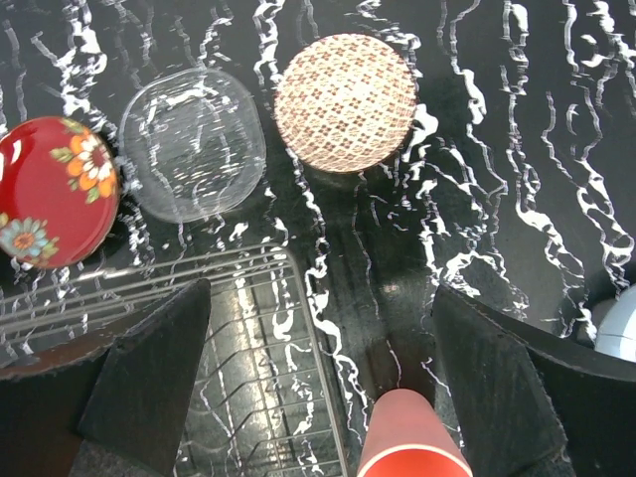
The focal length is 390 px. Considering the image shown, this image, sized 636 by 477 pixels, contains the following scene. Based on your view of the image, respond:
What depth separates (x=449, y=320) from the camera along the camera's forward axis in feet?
0.419

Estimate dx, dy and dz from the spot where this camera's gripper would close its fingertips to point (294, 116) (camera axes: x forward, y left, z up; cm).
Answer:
(17.1, 2.1, 12.3)

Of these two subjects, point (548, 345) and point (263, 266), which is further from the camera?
point (263, 266)

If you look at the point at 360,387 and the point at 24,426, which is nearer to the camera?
the point at 24,426

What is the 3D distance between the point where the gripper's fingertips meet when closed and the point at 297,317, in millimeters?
248

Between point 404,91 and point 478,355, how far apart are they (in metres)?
0.251

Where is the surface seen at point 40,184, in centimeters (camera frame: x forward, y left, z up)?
(41.6, 30.4, 6.3)

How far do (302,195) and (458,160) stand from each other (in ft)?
0.501

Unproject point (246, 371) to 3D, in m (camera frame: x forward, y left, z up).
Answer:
(0.397, 0.077, -0.131)

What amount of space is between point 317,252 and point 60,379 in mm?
322

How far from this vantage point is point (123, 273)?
1.352ft

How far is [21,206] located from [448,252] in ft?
1.486

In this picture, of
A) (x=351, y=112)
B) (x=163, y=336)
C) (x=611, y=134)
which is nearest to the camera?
(x=163, y=336)

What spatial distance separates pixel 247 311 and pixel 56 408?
33.5 cm

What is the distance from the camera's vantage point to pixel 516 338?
0.298ft

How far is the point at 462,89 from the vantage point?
365mm

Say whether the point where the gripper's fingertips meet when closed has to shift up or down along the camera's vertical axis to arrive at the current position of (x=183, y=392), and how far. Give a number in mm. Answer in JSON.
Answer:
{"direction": "down", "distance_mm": 28}

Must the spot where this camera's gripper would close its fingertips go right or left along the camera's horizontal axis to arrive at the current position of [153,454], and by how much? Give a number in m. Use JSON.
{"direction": "left", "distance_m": 0.043}

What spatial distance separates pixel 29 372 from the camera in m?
0.068

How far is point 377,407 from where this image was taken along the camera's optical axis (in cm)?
35.8

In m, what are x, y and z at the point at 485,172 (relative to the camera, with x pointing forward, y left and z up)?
(0.364, -0.154, 0.066)

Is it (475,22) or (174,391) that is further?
(475,22)

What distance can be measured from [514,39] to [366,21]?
0.140m

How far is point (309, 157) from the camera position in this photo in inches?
12.49

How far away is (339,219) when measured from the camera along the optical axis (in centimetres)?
38.3

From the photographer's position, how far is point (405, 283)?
0.376 meters

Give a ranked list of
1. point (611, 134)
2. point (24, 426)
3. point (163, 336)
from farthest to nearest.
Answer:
point (611, 134) → point (163, 336) → point (24, 426)
